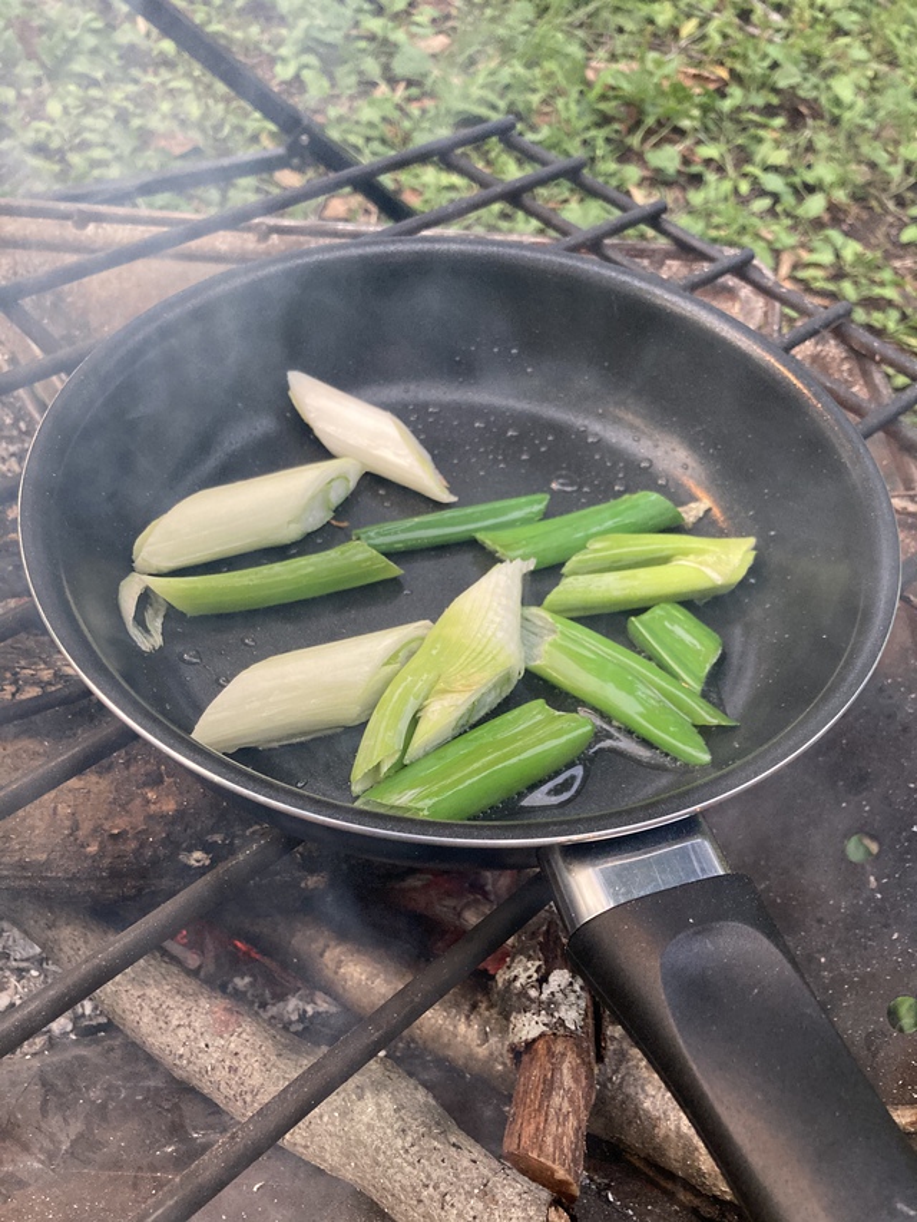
### Which is the far one, the pan rim or the green leek piece @ column 250, row 588?
a: the pan rim
b: the green leek piece
b

### Between the white leek piece @ column 307, row 691 and the pan rim, which object is physically bigger?
a: the white leek piece
b: the pan rim
b

### What is the real-world size of the green leek piece @ column 250, row 588 at its longest?
a: 8 centimetres
b: 14 centimetres
a

### For the white leek piece @ column 307, row 691, is its width over 5 centimetres?
a: Yes
b: No
b

### Tell me the distance from the camera to the white leek piece @ column 307, row 691.
a: 41 centimetres
b: 28 centimetres
a

